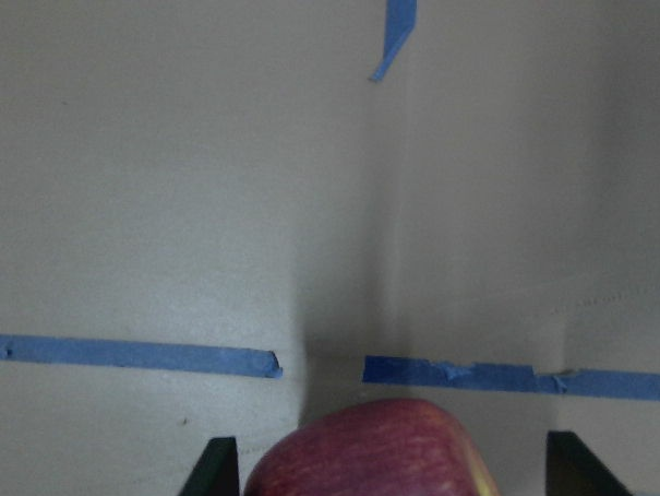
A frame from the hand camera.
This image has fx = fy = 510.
Q1. Fingertips: closer than 2 inches to the red apple at pixel column 396, row 461?
A) No B) Yes
A1. B

